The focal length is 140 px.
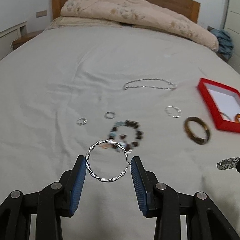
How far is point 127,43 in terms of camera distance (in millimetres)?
675

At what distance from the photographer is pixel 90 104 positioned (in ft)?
1.03

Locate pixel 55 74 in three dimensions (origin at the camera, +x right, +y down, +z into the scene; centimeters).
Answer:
(-20.3, -14.6, 39.6)

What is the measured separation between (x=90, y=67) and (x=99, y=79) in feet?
0.30

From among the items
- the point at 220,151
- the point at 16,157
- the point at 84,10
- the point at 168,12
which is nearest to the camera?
the point at 16,157

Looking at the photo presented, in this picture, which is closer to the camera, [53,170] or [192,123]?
[53,170]

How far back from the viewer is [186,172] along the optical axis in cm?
21.9

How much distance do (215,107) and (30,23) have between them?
2178mm

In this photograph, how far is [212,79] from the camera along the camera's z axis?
1.684 ft

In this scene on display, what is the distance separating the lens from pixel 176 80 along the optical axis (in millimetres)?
433

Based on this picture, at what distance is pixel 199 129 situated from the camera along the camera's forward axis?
29.3 centimetres

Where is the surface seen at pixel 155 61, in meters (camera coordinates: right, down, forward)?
(0.151, -0.246, 0.534)

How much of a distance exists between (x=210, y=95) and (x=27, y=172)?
0.48m

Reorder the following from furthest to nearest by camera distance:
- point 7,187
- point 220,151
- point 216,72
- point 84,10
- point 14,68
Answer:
1. point 84,10
2. point 216,72
3. point 14,68
4. point 220,151
5. point 7,187

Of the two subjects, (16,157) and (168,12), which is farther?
(168,12)

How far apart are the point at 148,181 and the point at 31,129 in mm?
262

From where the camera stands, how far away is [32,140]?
230 mm

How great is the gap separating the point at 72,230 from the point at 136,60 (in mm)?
551

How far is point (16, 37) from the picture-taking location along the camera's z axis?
118.3cm

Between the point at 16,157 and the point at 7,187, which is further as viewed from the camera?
the point at 16,157

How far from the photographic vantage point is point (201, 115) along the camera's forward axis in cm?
32.8

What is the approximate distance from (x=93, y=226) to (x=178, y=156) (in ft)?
0.62

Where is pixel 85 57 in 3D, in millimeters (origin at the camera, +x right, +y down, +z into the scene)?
(-131, -247, 499)
